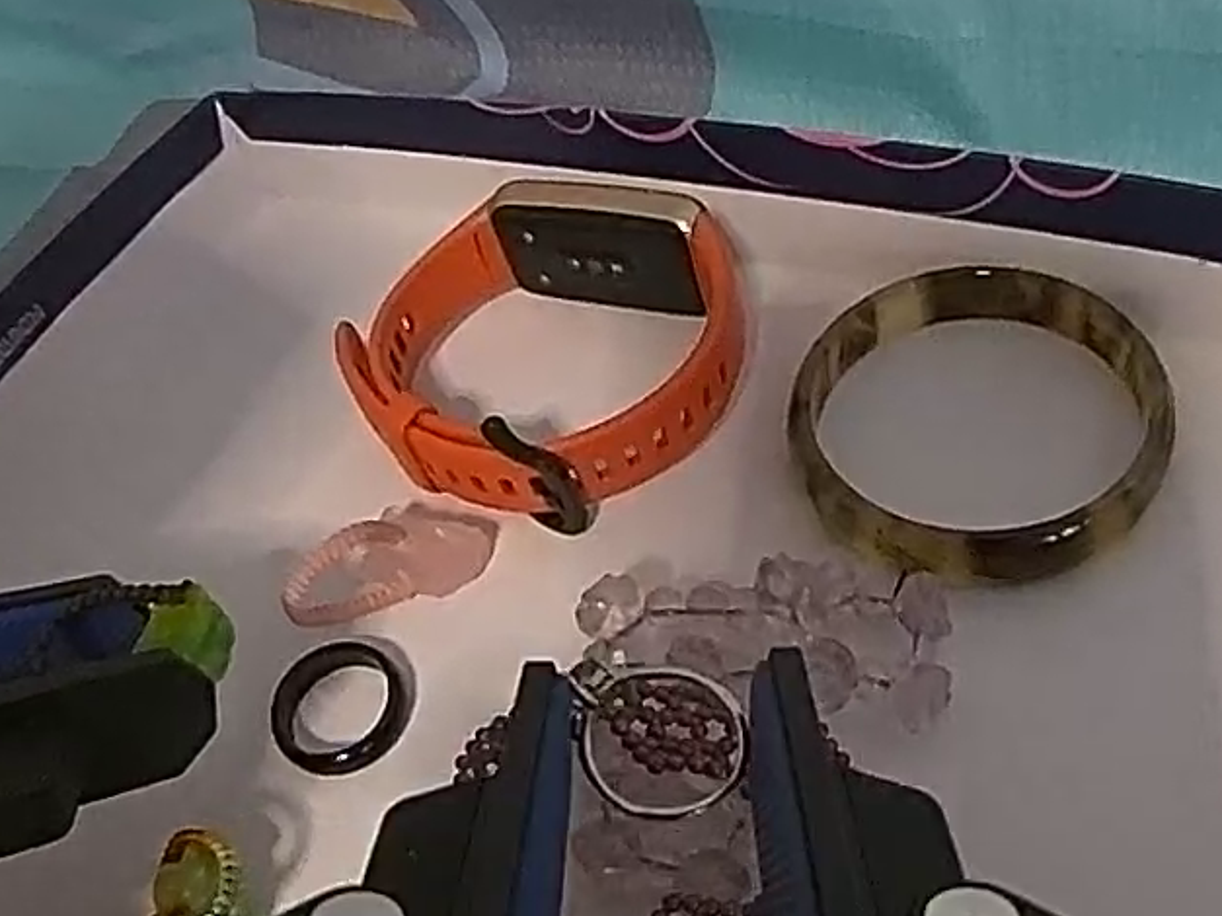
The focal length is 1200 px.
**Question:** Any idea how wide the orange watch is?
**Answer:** 67 millimetres

